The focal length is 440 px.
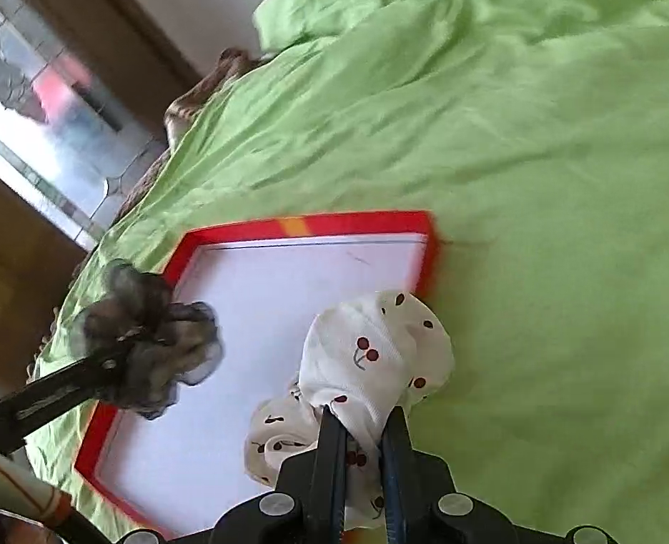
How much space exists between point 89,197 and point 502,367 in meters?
1.101

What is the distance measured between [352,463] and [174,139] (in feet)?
2.353

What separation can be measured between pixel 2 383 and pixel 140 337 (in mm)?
947

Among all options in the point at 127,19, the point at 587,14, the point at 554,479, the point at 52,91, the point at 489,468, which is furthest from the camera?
the point at 127,19

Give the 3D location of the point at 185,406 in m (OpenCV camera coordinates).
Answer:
(-0.120, 0.105, 0.325)

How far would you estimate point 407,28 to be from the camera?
0.462m

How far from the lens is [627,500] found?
5.88 inches

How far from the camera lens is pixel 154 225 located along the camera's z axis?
1.833 feet

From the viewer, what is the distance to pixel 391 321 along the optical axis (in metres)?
0.123

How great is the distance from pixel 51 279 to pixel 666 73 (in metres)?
1.207

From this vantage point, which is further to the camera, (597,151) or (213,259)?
(213,259)

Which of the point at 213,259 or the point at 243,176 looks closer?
the point at 213,259

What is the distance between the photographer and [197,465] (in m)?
0.284

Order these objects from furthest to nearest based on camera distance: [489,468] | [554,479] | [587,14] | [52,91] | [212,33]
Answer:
[212,33] > [52,91] > [587,14] > [489,468] > [554,479]

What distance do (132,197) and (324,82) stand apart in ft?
1.414

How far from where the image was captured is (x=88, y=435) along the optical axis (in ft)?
1.104

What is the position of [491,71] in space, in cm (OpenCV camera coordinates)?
(16.2, -21.5, 41.0)

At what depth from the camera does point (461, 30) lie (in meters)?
0.444

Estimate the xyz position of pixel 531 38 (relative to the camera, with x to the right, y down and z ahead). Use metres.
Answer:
(0.211, -0.262, 0.399)

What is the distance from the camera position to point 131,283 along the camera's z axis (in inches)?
10.26

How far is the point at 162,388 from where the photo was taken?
246 millimetres

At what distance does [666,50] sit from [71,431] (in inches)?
27.73

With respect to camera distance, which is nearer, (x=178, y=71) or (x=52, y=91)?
(x=52, y=91)
